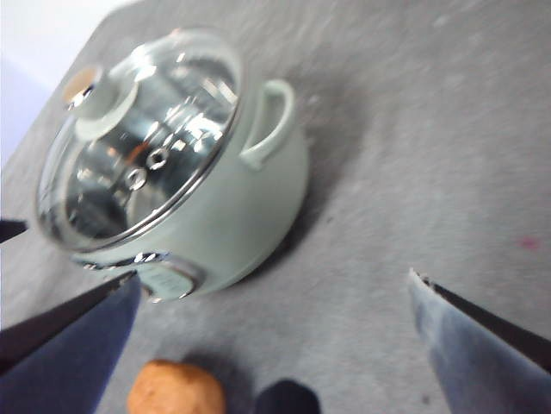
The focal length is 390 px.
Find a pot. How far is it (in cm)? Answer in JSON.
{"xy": [142, 194], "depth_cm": 44.8}
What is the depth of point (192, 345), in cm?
37.8
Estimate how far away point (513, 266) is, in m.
0.277
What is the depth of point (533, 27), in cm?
36.2
